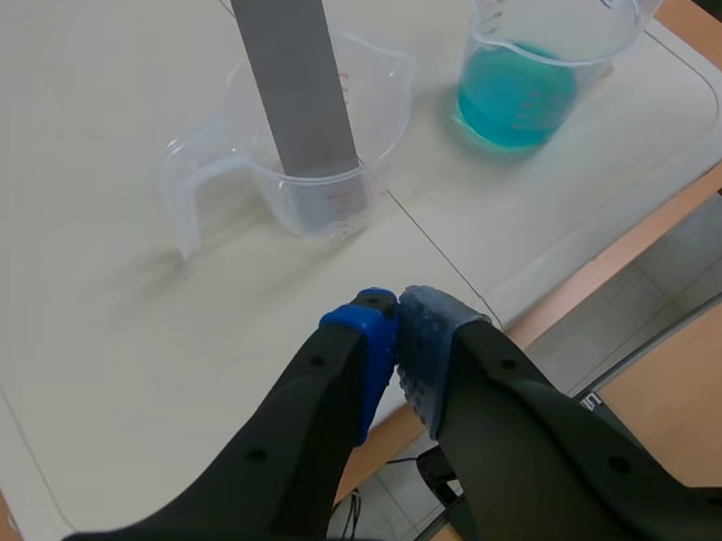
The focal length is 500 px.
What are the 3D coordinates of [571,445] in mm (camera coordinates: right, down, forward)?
(29, 25, 69)

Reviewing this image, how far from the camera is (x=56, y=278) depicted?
0.295 metres

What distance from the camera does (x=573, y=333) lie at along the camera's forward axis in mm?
1159

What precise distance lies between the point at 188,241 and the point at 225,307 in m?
0.050

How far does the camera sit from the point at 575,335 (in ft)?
3.792

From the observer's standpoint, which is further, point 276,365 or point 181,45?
point 181,45

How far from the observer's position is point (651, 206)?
34.0 centimetres

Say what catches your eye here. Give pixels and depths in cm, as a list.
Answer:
- plate [300,81]: 27.6 cm

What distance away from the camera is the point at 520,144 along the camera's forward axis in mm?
348

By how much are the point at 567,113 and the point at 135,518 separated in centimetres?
35.2

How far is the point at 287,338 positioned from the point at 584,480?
9.29 inches

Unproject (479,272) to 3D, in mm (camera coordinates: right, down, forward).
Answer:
(74, 1, 313)

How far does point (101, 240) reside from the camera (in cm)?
30.8

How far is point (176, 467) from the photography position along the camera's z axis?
0.838 feet

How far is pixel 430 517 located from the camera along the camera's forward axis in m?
1.158

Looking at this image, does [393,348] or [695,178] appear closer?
[393,348]

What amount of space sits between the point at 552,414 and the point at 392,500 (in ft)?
3.957

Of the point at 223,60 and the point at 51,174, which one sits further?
the point at 223,60
